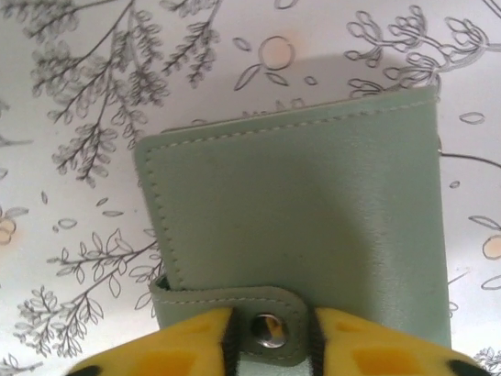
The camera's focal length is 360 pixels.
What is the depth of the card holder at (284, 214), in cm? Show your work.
Real size ≈ 7.1 cm
Opposite edges: (161, 251), (442, 215)
Apparent size = sqrt((442 - 161)^2 + (251 - 215)^2) = 283 px
Distance from the camera = focal length * real size / apparent size = 360 * 7.1 / 283 = 9.0 cm
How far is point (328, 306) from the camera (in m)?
0.088
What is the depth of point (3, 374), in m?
0.117
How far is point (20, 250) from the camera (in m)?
0.107
